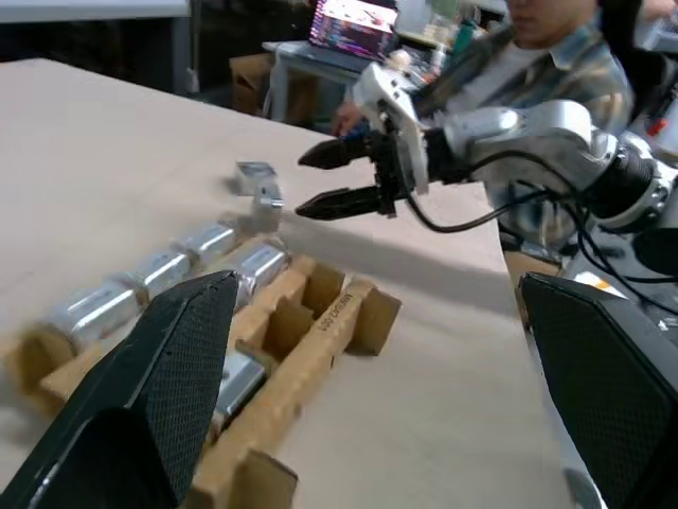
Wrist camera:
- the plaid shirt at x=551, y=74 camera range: 84.7 cm
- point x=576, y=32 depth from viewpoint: 84.3 cm
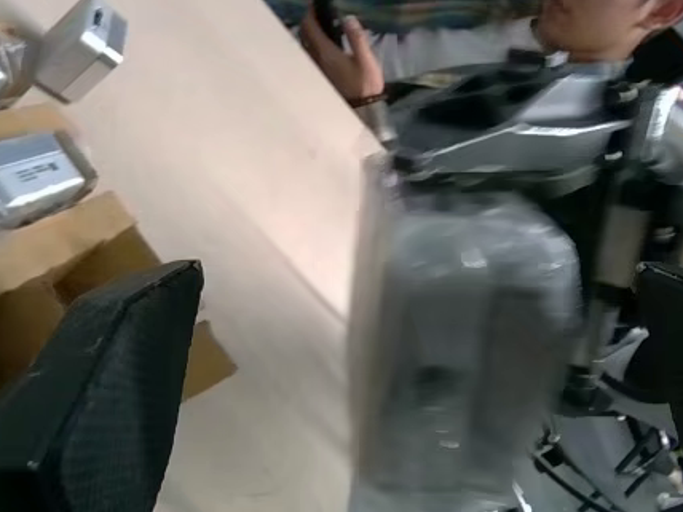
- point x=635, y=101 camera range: 13.2 cm
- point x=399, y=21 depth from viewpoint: 97.4 cm
